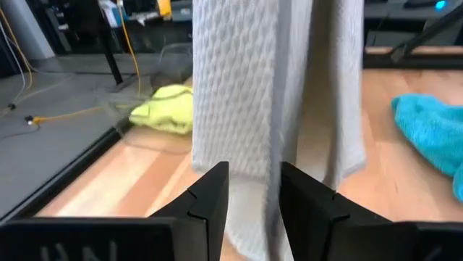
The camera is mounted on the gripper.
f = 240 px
What planar move lines the claw up with the cloth near (255, 48), no forward motion? No need to be exact.

1 mm to the left, 55 mm up.

Would a 100 mm advance of the TCP along its approach vector fall short of the soft teal microfiber towel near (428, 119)? (yes/no)

Yes.

How much more must the gripper move forward for its fingers to be level with the cloth near (255, 48)? No need to be exact.

8 mm.

